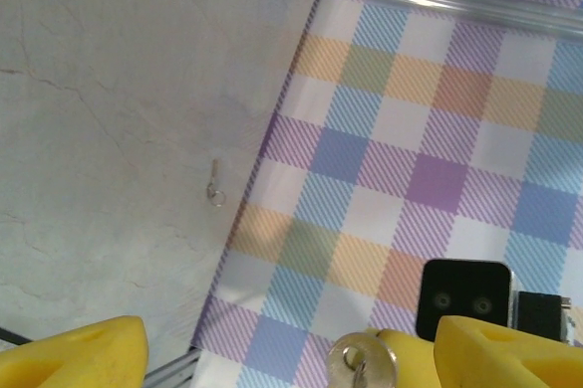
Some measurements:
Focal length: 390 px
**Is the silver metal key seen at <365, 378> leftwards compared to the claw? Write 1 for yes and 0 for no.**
0

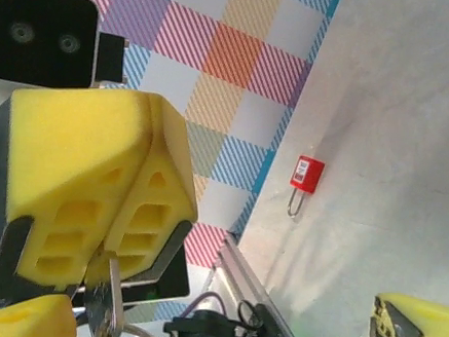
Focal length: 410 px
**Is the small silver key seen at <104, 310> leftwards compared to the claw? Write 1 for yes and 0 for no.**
1

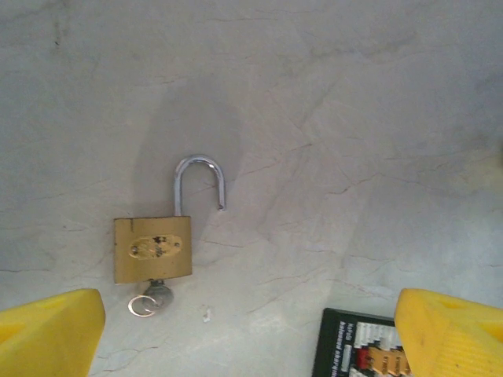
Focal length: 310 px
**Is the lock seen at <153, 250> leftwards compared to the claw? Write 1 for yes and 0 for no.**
1

